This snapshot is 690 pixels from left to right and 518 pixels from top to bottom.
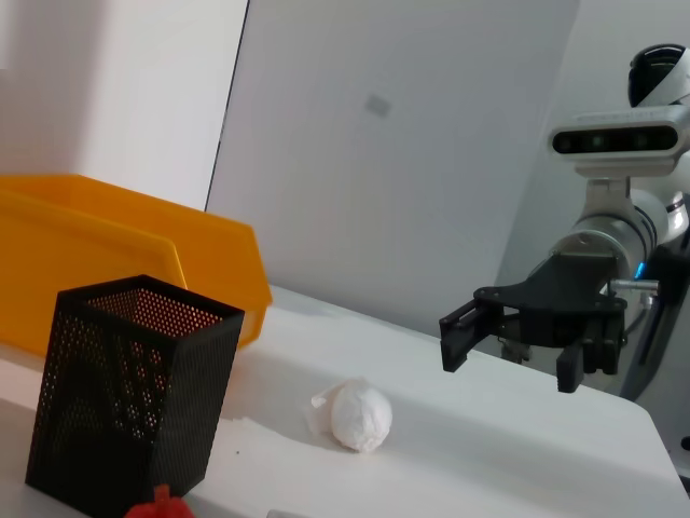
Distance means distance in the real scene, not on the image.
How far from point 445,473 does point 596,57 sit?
184.5 cm

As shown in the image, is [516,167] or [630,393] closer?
[516,167]

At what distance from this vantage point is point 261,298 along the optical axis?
1.891 ft

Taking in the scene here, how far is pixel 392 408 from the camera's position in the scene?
1.880ft

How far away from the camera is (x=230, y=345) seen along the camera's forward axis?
1.219 feet

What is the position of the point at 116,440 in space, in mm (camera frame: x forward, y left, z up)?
(329, 110, -89)

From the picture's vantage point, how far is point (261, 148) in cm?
88.3

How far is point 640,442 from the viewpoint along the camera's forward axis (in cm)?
64.1

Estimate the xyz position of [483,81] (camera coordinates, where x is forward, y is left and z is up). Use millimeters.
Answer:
(812, -179, 222)

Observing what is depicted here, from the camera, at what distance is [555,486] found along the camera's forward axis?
0.51 meters

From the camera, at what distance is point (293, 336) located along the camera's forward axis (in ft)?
2.28

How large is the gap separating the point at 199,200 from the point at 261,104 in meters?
0.15

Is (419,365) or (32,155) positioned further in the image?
(419,365)

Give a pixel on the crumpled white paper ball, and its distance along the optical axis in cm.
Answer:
(358, 414), 46.6 cm

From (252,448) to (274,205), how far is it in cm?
48.5

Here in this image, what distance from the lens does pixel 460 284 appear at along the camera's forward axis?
33.57 inches

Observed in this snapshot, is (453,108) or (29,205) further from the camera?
(453,108)

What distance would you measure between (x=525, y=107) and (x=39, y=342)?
1.975ft
